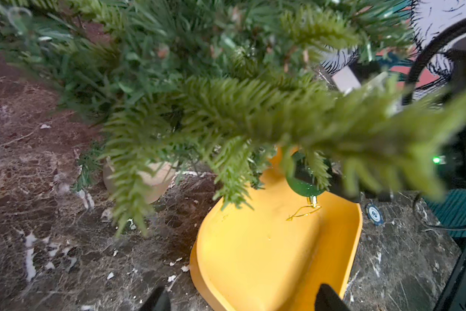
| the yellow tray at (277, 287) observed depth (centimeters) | 30.9 |
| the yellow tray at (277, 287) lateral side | right |
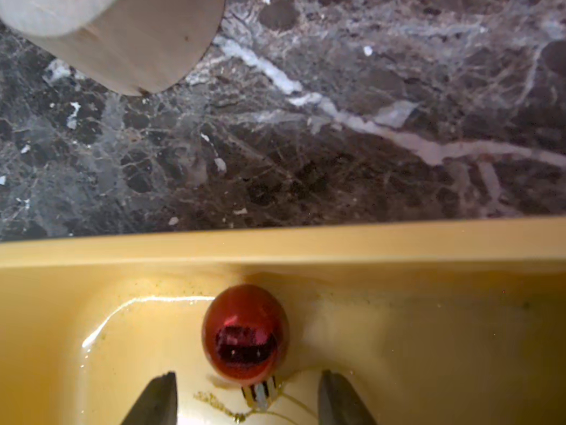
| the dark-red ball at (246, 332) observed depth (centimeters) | 10.5 |
